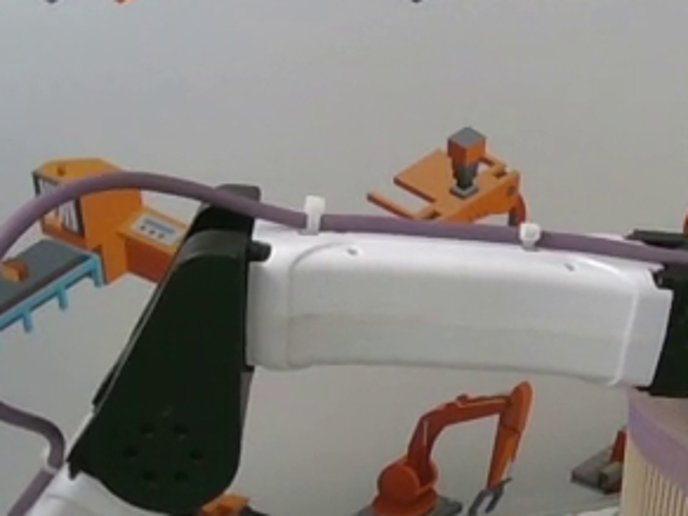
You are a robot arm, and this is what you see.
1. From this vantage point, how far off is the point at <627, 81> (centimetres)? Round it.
Approximately 80 cm.
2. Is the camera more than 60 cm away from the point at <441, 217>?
Yes.
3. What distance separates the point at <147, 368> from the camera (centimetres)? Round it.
Approximately 38 cm.
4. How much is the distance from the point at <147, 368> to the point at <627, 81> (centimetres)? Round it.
Approximately 57 cm.
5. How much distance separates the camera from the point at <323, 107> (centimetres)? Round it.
Approximately 76 cm.
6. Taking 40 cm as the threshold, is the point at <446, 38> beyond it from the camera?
Yes.
